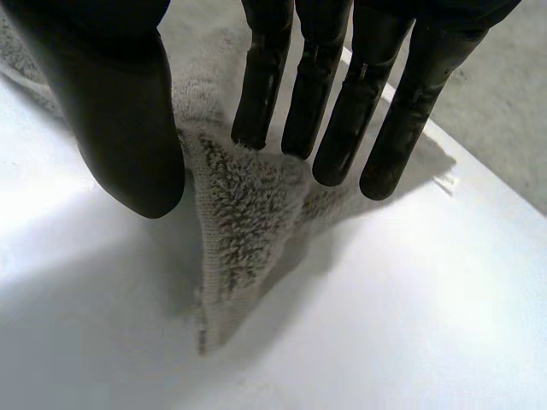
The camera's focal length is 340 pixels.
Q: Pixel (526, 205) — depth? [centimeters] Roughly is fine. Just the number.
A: 49
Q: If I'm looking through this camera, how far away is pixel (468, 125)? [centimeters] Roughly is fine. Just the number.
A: 53
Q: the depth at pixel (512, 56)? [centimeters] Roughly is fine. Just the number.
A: 47
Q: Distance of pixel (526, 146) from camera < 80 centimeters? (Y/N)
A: Y
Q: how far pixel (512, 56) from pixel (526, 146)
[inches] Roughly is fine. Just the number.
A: 5
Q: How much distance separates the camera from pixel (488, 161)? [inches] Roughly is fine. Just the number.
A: 21
